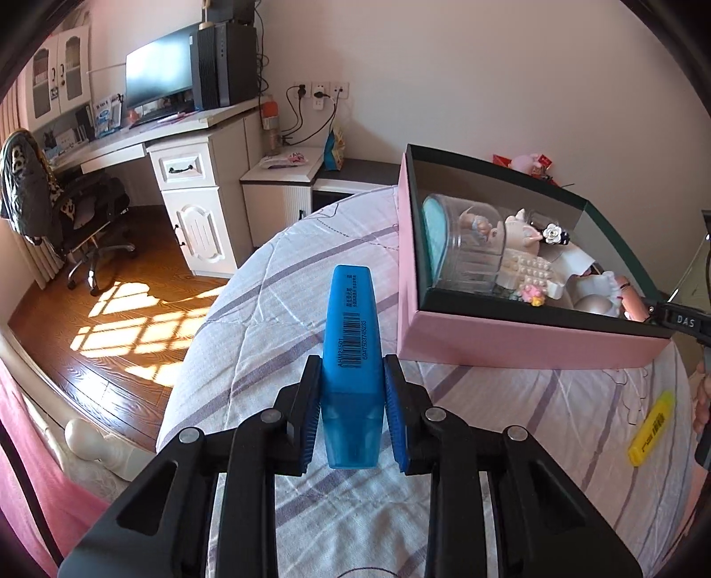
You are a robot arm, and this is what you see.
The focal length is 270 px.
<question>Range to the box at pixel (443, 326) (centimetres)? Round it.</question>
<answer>13 centimetres</answer>
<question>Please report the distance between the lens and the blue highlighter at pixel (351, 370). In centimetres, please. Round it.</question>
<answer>11 centimetres</answer>
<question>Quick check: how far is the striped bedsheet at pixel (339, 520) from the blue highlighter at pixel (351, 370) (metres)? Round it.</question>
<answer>0.07 metres</answer>
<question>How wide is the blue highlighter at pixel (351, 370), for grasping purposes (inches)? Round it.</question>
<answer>1 inch</answer>
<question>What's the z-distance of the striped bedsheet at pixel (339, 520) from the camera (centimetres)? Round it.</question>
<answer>9 centimetres</answer>
